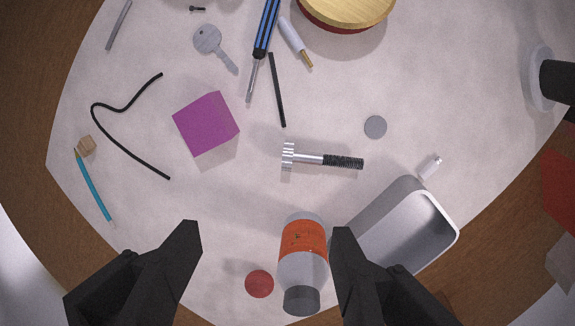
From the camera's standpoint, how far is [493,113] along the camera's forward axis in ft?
0.622

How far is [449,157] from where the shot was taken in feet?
0.705

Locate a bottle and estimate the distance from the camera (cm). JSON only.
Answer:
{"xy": [302, 263], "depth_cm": 18.0}

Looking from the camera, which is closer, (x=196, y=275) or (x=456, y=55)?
(x=456, y=55)

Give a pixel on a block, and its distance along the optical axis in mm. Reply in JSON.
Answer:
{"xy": [206, 123], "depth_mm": 192}

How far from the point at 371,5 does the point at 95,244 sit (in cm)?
227.1

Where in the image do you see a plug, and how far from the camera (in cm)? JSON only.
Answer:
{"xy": [293, 38], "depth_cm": 17.8}

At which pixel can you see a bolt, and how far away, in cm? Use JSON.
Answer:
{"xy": [316, 159], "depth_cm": 20.7}

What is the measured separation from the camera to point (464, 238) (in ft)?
3.646

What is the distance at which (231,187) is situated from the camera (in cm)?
24.7

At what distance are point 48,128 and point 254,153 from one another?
192.3 cm

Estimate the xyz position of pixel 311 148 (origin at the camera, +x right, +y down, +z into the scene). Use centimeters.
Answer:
(2.3, -1.4, 22.4)

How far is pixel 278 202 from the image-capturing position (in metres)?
0.249

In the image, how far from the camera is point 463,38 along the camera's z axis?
0.544ft

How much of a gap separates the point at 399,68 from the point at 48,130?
2.066 meters

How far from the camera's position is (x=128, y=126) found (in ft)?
0.750

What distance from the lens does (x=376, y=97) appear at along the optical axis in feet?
0.657

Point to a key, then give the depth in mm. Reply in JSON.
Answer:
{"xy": [212, 44], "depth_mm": 189}

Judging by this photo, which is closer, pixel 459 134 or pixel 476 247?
pixel 459 134

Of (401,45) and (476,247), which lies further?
(476,247)

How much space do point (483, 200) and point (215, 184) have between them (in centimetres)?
34.4

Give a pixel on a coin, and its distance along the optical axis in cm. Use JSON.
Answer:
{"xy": [375, 127], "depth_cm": 20.9}

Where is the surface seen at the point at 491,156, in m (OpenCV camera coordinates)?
(0.253, -0.008, 0.209)
